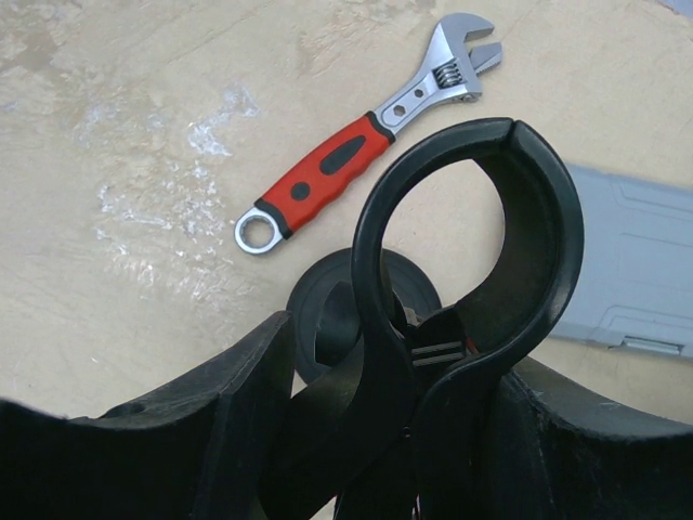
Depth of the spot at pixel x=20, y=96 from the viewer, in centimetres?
~34.0 centimetres

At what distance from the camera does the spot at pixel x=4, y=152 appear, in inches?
~13.1 inches

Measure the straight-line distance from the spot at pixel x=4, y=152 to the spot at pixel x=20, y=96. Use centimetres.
~4.1 centimetres

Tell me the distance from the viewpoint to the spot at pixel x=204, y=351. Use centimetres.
~32.2 centimetres

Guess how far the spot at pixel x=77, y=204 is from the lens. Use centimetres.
~33.2 centimetres

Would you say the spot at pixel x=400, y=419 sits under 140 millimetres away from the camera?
yes

